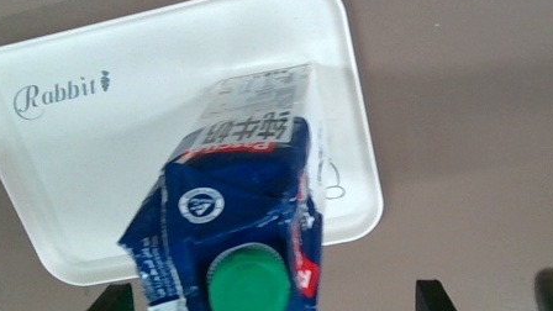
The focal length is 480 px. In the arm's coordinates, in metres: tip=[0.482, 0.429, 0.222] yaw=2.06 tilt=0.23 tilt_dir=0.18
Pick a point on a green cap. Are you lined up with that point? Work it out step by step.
Green cap: pixel (247, 283)
Spot straight below the gripper: (284, 236)
Error right in the image ≈ -0.013 m
Error up in the image ≈ -0.011 m
Image right, in the arm's axes = (cos(yaw), sin(yaw)) = (cos(2.06), sin(2.06)) = (-0.470, 0.883)
Image up, in the arm's axes = (-sin(yaw), cos(yaw)) = (-0.883, -0.470)
Move = error right · image right + error up · image up = -0.013 · (-0.470, 0.883) + (-0.011) · (-0.883, -0.470) = (0.016, -0.006) m
New position = tip + move = (0.482, 0.429) + (0.016, -0.006) = (0.498, 0.423) m
Distance to move = √(0.016² + (-0.006)²) = 0.017 m
Lined up (within 0.02 m)? 0.017 < 0.02, so yes
